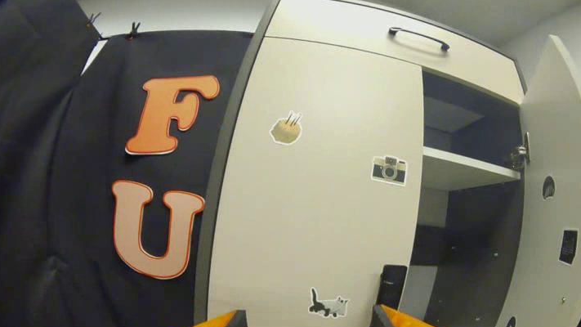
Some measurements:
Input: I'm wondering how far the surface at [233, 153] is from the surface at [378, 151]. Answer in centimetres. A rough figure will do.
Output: Approximately 19 centimetres.
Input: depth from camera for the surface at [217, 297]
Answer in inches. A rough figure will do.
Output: It's 11 inches away.
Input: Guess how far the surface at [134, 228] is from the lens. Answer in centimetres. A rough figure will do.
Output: Maybe 71 centimetres.
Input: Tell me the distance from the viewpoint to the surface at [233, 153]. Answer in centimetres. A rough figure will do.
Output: About 33 centimetres from the camera.
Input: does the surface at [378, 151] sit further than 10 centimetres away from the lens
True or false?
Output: True.
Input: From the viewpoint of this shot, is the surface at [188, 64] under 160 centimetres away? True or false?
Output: True.
